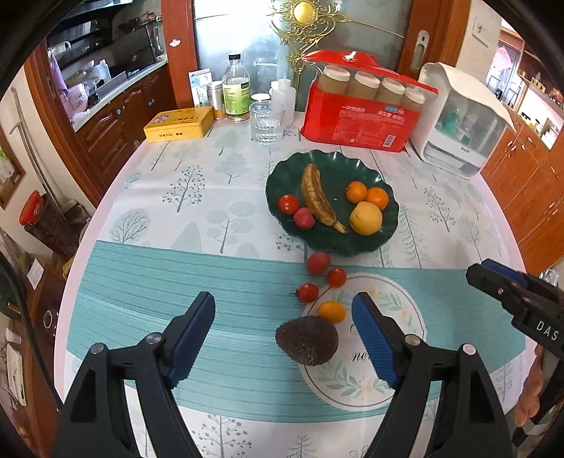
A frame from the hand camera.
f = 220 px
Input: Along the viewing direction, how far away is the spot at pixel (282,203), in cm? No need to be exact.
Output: about 34 centimetres
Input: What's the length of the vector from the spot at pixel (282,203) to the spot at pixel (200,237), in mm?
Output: about 143 millimetres
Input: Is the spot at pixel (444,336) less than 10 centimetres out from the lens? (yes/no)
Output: no
